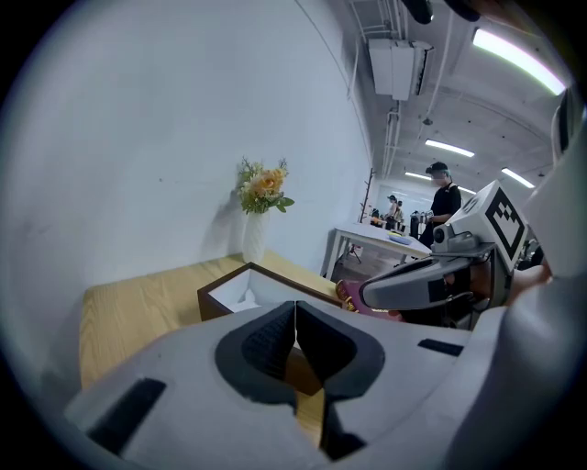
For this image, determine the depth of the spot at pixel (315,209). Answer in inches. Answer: 36.4 inches.
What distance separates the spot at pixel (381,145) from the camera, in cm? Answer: 278.0 centimeters.
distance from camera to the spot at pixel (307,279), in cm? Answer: 43.1 centimeters.
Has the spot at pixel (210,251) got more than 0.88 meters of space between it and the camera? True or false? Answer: False.
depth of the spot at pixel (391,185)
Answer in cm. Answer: 373.0 centimeters.
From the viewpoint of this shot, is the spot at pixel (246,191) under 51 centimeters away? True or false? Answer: True.
